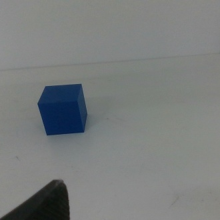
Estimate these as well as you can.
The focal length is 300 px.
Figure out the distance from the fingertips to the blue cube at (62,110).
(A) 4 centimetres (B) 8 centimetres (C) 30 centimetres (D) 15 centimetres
(C) 30 centimetres
